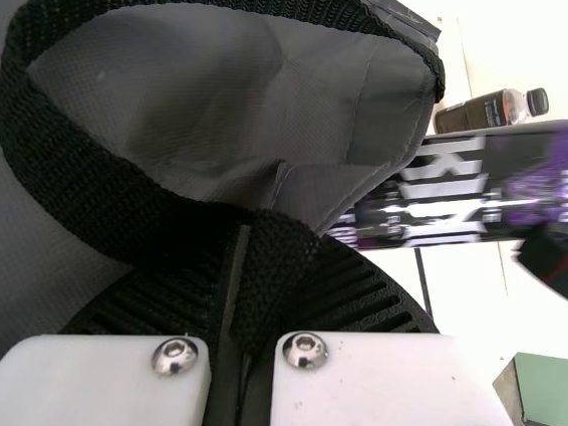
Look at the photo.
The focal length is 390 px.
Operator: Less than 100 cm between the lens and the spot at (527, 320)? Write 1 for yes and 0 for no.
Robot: 1
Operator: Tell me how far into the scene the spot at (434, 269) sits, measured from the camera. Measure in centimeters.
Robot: Approximately 61.9 cm
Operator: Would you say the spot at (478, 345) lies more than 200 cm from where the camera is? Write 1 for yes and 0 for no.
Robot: 0
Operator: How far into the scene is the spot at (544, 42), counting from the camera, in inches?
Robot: Approximately 26.7 in
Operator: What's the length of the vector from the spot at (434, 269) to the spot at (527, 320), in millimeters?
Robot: Approximately 324 mm
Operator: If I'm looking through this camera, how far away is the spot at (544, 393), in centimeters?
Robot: Approximately 233.2 cm
